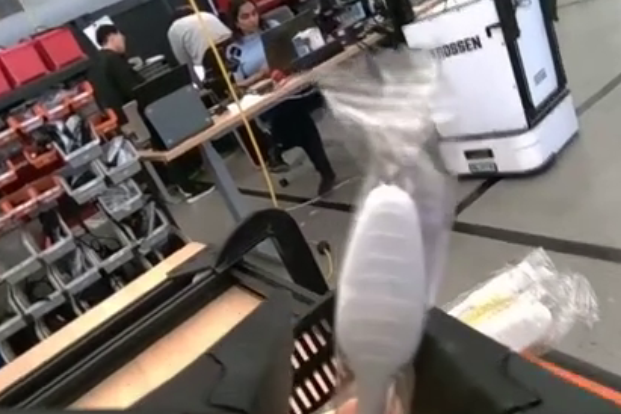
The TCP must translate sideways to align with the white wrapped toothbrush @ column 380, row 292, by 0.005 m to the right.
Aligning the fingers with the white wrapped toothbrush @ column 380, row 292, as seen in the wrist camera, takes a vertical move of 0.016 m up.
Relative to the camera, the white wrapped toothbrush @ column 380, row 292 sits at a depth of 0.082 m.
